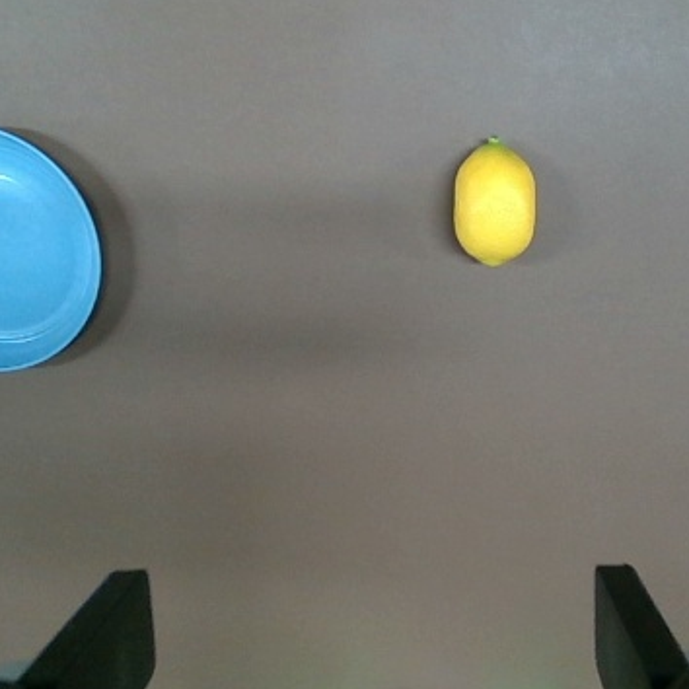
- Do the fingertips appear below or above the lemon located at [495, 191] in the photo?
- Below
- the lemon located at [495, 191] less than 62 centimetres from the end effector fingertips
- Yep
